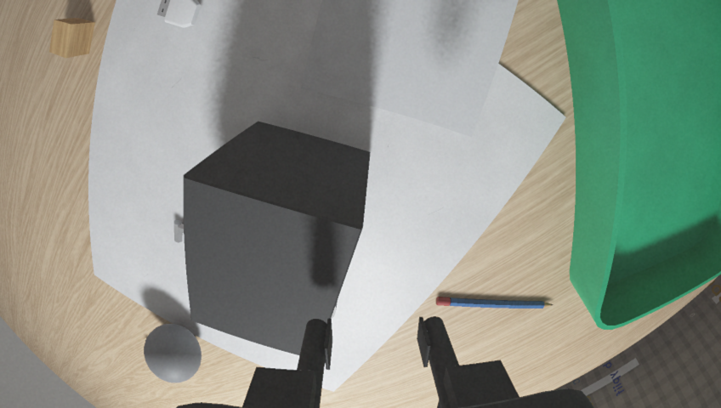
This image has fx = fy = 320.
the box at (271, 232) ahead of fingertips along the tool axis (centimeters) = 0.7
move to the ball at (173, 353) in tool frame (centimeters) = left: 19.2 / down: 12.7 / forward: 9.7
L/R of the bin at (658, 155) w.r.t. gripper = right
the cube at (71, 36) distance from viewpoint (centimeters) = 14.5
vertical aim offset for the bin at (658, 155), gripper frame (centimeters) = up: 7.5
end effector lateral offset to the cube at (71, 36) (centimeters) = left: 22.0
